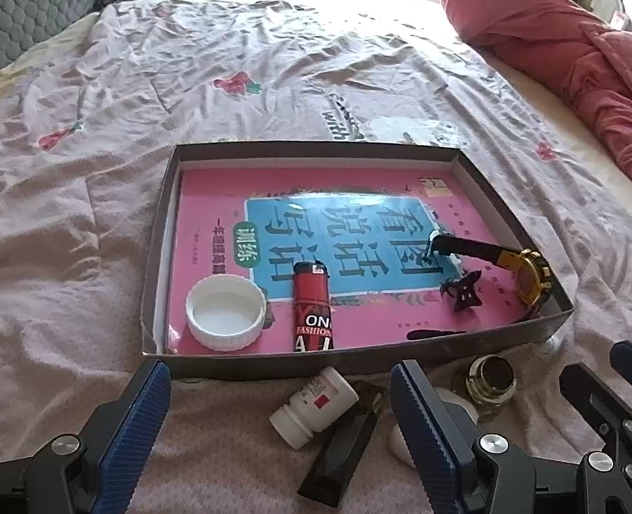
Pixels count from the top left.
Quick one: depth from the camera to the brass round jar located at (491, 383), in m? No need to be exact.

about 0.22 m

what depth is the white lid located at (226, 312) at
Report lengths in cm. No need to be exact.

about 24 cm

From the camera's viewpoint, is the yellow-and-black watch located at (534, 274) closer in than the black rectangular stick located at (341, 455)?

no

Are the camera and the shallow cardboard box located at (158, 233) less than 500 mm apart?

yes

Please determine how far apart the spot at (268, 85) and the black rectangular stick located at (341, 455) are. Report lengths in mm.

about 504 mm

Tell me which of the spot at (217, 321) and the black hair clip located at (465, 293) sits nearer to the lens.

the spot at (217, 321)

